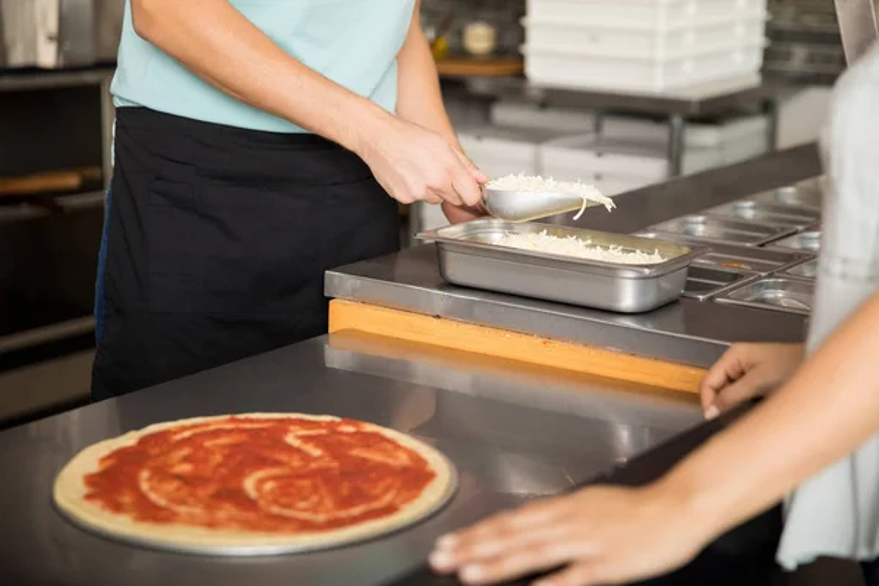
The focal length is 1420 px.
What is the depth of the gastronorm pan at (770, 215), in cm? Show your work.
Endpoints: (710, 208), (817, 224)
Physical size ≈ 19.8 cm
Size in pixels = sqrt((817 - 710)^2 + (224 - 208)^2) = 108 px
Depth = focal length * physical size / size in pixels = 1420 * 19.8 / 108 = 260.3 cm
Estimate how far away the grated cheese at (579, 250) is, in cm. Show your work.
Endpoints: (504, 235), (663, 260)
Physical size ≈ 22.2 cm
Size in pixels = sqrt((663 - 504)^2 + (260 - 235)^2) = 161 px
Depth = focal length * physical size / size in pixels = 1420 * 22.2 / 161 = 195.8 cm
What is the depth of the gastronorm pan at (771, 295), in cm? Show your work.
Endpoints: (716, 297), (810, 311)
Physical size ≈ 13.6 cm
Size in pixels = sqrt((810 - 716)^2 + (311 - 297)^2) = 95 px
Depth = focal length * physical size / size in pixels = 1420 * 13.6 / 95 = 203.3 cm
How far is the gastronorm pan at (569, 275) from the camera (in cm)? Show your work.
Endpoints: (418, 236), (687, 273)
Physical size ≈ 35.6 cm
Size in pixels = sqrt((687 - 418)^2 + (273 - 236)^2) = 272 px
Depth = focal length * physical size / size in pixels = 1420 * 35.6 / 272 = 185.9 cm
